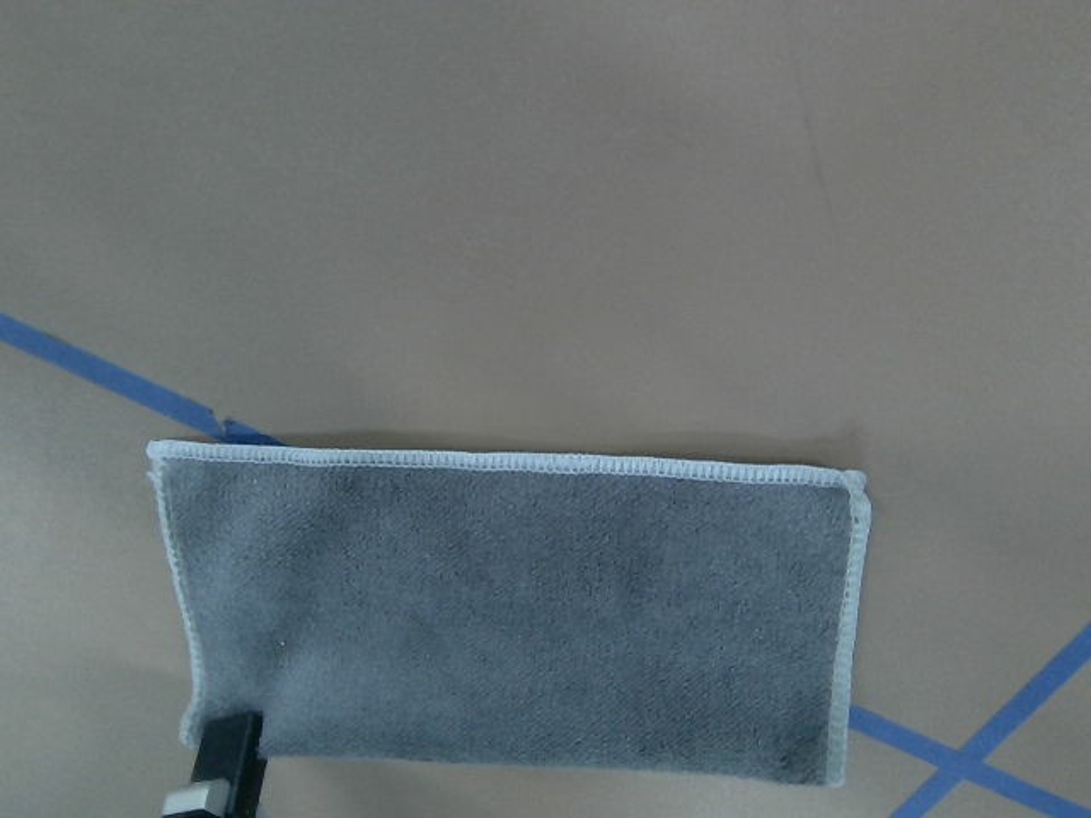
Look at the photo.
The longest measurement of the towel located at [433, 605] is around 9.5 inches.
By my estimate, the towel located at [433, 605] is 10.9 inches from the camera.
